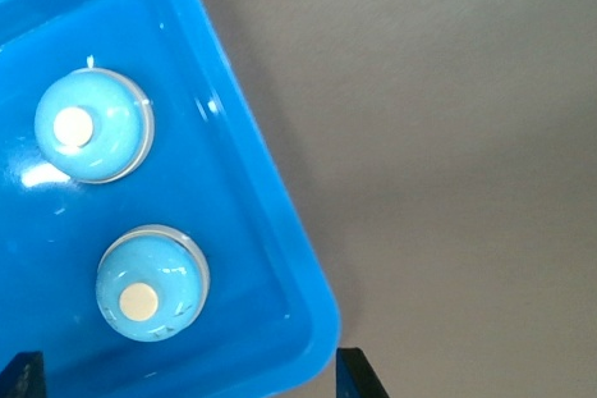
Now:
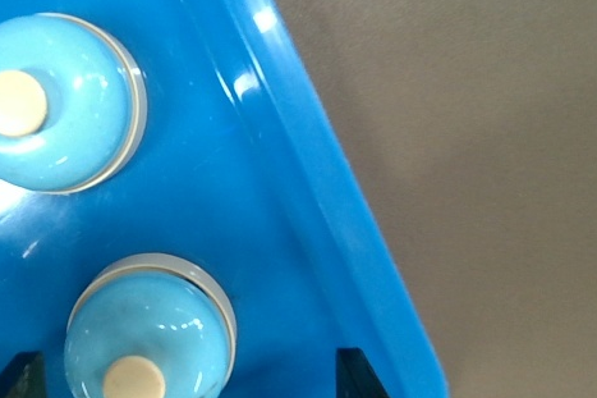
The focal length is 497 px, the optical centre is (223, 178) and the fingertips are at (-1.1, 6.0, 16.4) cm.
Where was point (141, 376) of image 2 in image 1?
[143, 295]
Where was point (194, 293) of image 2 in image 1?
[182, 251]
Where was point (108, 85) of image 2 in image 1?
[129, 114]
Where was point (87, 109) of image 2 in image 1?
[116, 130]
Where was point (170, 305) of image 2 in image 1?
[165, 256]
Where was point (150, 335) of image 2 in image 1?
[151, 272]
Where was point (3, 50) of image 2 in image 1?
[67, 94]
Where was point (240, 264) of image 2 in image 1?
[213, 234]
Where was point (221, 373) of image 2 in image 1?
[196, 300]
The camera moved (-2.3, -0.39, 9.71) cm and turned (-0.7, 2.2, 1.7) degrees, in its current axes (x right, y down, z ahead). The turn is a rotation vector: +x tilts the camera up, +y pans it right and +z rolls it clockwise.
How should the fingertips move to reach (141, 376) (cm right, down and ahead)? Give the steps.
Same point in image 1: (143, 295)
Lens distortion: small
Corrected for the turn = (143, 295) rotated by (0.7, -2.2, -1.7) degrees = (127, 292)
Parallax in y = 292 − 376 = -84 px
Pixels from centre = 292 − 178 = 114 px
Depth = (focal length × move down − pixels from centre × move ahead) / parallax = (497 × (-0.39) − 114 × 9.71) / (-84) = (-193.83 − 1106.94) / (-84) = -1300.77 / (-84) = 15.5 cm
Right of the camera = (x − centre x) × depth / focal length = (141 − 223) × 15.5 / 497 = -2.6 cm
Down from the camera = (y − centre y) × depth / focal length = (376 − 178) × 15.5 / 497 = 6.2 cm
Offset = (right, down, depth) − fingertips = (-2.6, 6.2, 15.5) − (-1.1, 6.0, 16.4) = (-1.5, 0.2, -0.9) cm
Between the fingers? yes
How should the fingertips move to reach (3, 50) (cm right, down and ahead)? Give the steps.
Same point in image 1: (67, 94)
Lens distortion: small
Corrected for the turn = (67, 94) rotated by (0.7, -2.2, -1.7) degrees = (43, 92)
Parallax in y = 92 − 50 = 42 px
Pixels from centre = 92 − 178 = -86 px
Depth = (focal length × move down − pixels from centre × move ahead) / parallax = (497 × (-0.39) − (-86) × 9.71) / 42 = (-193.83 − (-835.06)) / 42 = 641.23 / 42 = 15.3 cm
Right of the camera = (x − centre x) × depth / focal length = (3 − 223) × 15.3 / 497 = -6.8 cm
Down from the camera = (y − centre y) × depth / focal length = (50 − 178) × 15.3 / 497 = -3.9 cm
Offset = (right, down, depth) − fingertips = (-6.8, -3.9, 15.3) − (-1.1, 6.0, 16.4) = (-5.7, -9.9, -1.1) cm
Between the fingers? no
